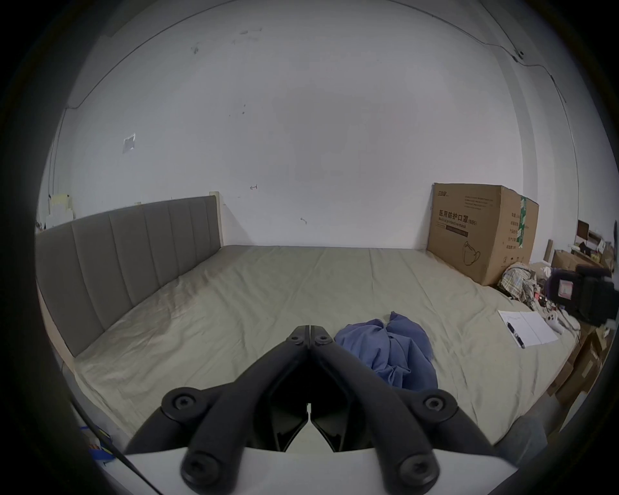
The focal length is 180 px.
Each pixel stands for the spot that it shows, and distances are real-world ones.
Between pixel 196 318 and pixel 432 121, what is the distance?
173.7 cm

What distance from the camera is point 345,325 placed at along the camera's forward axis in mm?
472

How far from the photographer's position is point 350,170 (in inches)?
42.83

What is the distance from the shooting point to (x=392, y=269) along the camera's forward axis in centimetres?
84.8

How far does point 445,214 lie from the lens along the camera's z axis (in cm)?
97.1

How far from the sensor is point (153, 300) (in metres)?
0.504

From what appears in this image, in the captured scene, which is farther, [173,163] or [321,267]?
[173,163]

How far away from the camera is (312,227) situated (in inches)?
47.37

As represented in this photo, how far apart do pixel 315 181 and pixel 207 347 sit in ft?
3.447

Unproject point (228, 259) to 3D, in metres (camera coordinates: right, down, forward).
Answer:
(-0.447, 0.065, 0.941)

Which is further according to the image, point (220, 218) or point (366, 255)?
point (220, 218)

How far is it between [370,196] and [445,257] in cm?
64.5

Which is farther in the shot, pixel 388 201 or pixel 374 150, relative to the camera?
pixel 388 201

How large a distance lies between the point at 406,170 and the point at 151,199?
204.5cm

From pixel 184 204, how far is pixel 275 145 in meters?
0.671

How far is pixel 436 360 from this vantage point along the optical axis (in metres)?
0.313

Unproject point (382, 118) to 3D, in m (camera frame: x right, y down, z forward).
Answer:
(0.484, -0.867, 0.960)

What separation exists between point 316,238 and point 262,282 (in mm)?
597

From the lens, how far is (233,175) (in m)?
1.116

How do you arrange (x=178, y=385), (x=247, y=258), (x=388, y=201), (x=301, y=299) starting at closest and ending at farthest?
1. (x=178, y=385)
2. (x=301, y=299)
3. (x=247, y=258)
4. (x=388, y=201)

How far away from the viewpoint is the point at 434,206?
1.101 m

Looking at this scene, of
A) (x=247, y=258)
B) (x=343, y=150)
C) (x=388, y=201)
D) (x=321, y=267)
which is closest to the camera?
(x=321, y=267)

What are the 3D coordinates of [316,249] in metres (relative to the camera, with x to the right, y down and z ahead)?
(0.044, 0.008, 1.151)
